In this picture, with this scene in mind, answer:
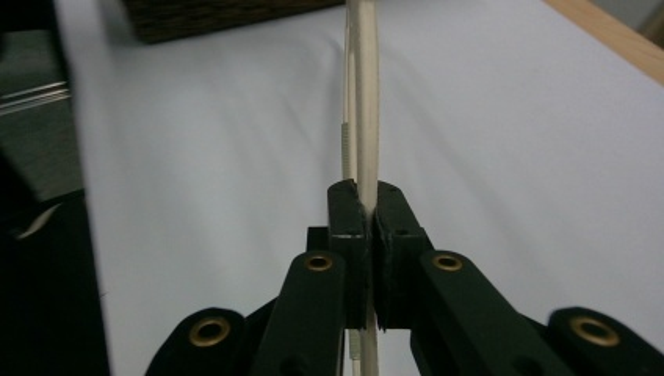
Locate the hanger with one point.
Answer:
(364,101)

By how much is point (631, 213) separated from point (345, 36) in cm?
28.1

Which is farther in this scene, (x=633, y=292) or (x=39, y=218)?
(x=39, y=218)

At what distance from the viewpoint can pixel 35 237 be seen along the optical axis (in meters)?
0.322

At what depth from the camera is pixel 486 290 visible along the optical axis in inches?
2.52

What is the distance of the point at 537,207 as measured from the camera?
0.806 feet

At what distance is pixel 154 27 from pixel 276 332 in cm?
34.3

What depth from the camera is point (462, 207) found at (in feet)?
0.798

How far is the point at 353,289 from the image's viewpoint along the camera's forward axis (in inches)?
3.17

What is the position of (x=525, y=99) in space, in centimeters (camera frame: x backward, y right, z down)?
(-30.4, 17.5, -8.1)

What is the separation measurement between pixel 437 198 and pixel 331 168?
8.1 centimetres

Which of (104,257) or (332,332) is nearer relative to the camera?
(332,332)

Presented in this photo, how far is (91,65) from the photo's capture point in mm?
306

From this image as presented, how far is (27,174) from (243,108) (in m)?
1.108

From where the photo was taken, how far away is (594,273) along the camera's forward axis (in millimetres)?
221

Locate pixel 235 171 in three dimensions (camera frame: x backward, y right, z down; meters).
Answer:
(-0.252, -0.070, -0.013)

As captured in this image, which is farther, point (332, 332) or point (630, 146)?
point (630, 146)

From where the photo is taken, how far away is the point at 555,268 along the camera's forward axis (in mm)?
222
